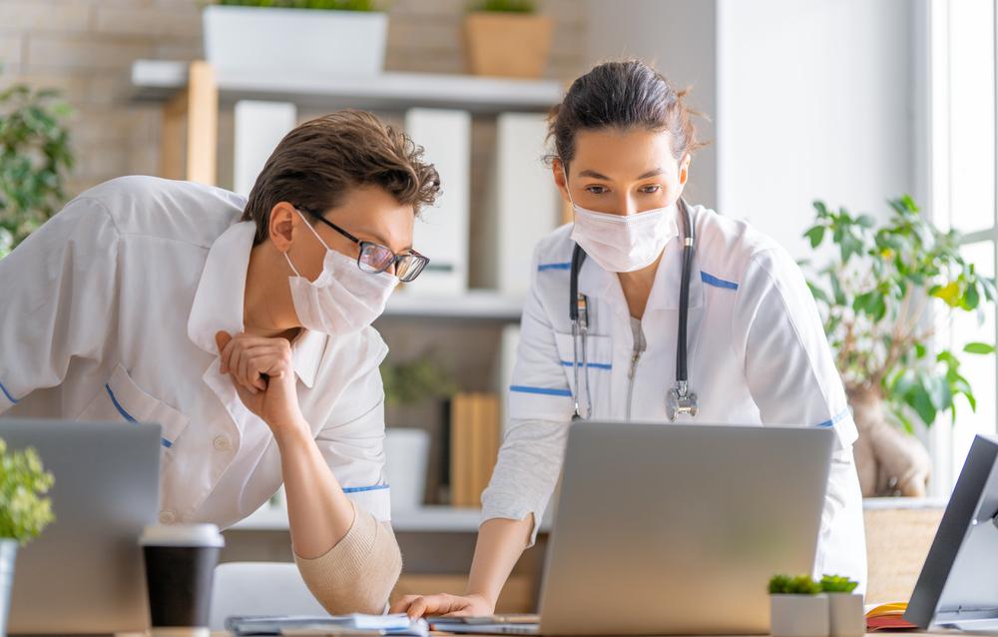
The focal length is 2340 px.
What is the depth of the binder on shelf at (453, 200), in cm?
457.0
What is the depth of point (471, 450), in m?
4.609
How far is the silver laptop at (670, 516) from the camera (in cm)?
258.7
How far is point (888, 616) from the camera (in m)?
2.844
